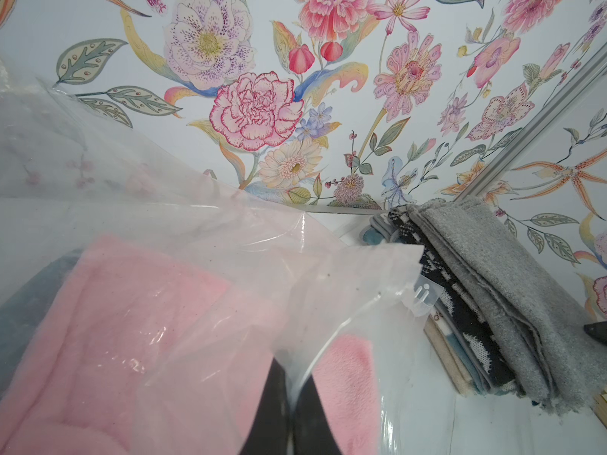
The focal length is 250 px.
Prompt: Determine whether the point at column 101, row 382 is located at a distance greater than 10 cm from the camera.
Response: Yep

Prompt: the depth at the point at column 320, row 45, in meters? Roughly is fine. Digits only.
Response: 0.39

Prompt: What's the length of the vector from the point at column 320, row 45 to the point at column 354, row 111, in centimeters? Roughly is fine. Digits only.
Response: 14

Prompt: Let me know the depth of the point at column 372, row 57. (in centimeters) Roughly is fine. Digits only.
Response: 44

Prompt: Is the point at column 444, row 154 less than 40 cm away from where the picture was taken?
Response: Nope

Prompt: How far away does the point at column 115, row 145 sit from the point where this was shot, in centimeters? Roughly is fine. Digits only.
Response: 37

